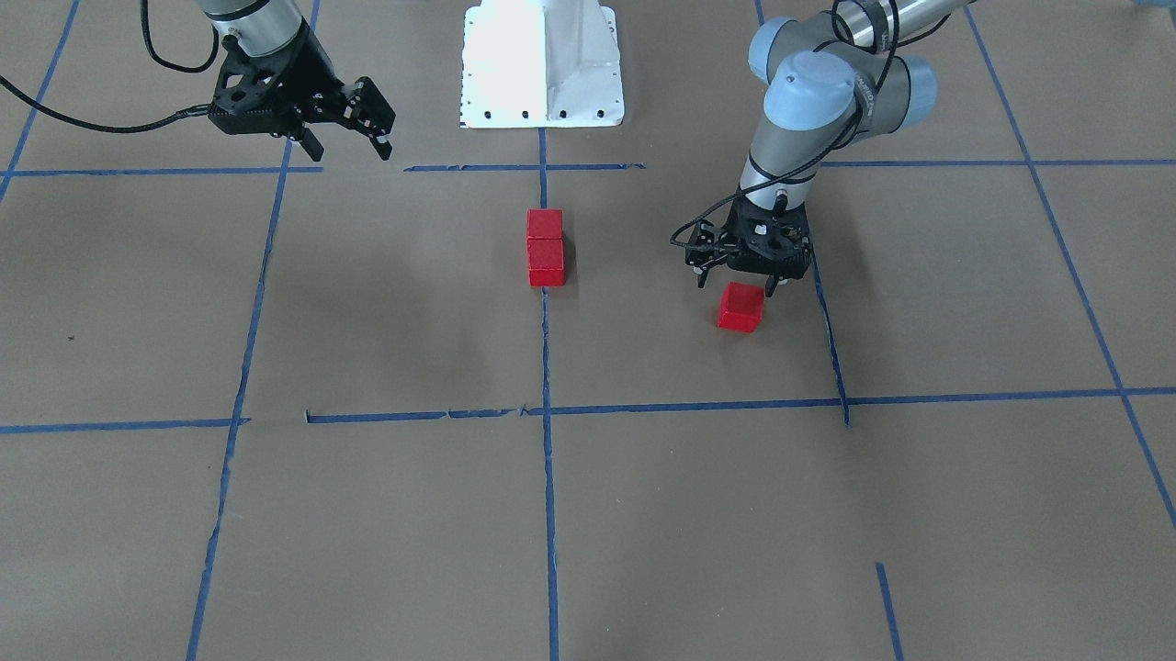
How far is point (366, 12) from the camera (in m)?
1.117
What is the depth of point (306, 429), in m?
0.815
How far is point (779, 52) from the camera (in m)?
0.735
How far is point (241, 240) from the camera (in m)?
0.921
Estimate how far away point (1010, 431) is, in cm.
85.1
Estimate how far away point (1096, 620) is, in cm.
76.0
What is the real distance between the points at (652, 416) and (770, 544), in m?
0.213
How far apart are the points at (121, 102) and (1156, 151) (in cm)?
170.4
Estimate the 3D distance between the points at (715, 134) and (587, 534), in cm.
66.4
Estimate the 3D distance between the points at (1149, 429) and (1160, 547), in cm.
16.0
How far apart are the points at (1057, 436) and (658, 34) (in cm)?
88.5
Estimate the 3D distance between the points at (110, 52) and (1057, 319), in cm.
155.4
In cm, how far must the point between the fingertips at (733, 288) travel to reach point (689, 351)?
10.5
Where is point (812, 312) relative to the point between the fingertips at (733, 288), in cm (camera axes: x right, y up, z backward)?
12.8, -3.0, -6.0
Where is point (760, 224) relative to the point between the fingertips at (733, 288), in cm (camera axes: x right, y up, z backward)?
-0.3, 6.2, 14.4
